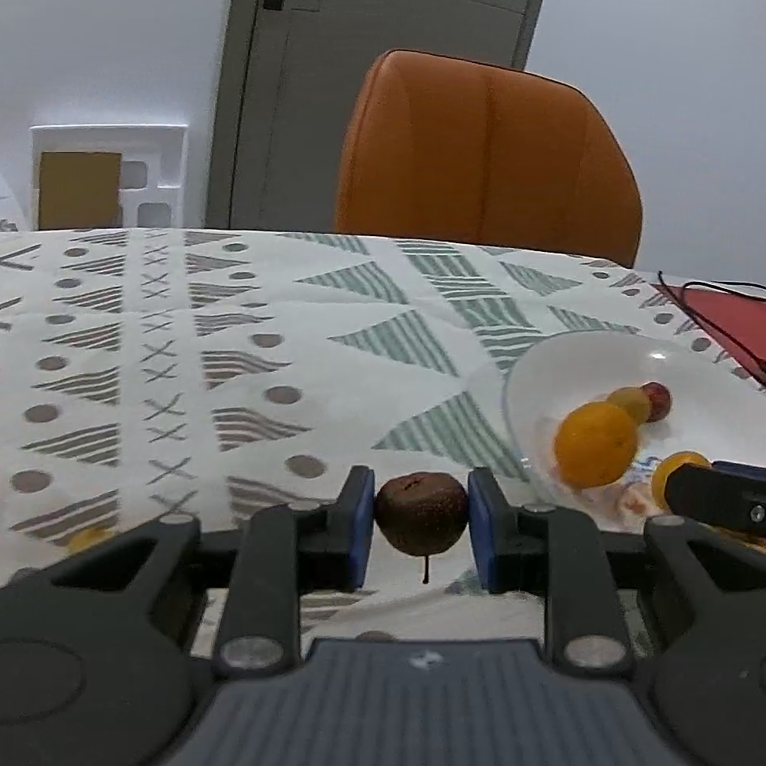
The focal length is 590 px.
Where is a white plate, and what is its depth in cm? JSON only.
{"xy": [721, 415], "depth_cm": 34.3}
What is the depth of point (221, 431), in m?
0.261
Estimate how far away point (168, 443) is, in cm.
24.7
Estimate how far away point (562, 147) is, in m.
0.812
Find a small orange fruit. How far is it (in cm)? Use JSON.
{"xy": [594, 443], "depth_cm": 26.9}
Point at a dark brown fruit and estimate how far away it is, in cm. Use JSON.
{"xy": [420, 511], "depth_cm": 12.9}
